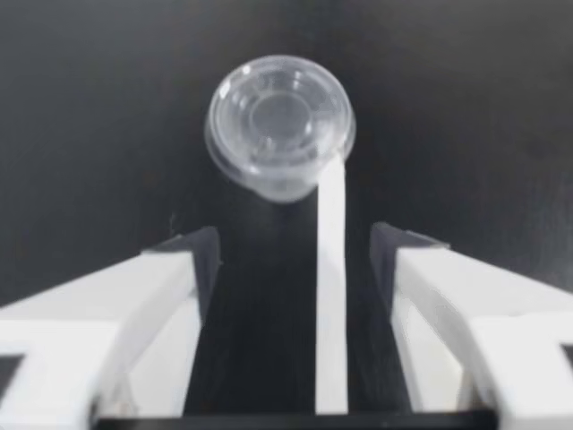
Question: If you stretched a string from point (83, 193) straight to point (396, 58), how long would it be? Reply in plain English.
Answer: approx 12.2 centimeters

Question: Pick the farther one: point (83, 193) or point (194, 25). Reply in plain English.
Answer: That's point (194, 25).

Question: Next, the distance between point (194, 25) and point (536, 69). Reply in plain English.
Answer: That's roughly 13.0 centimeters.

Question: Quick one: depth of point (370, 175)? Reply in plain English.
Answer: About 19.3 centimeters.

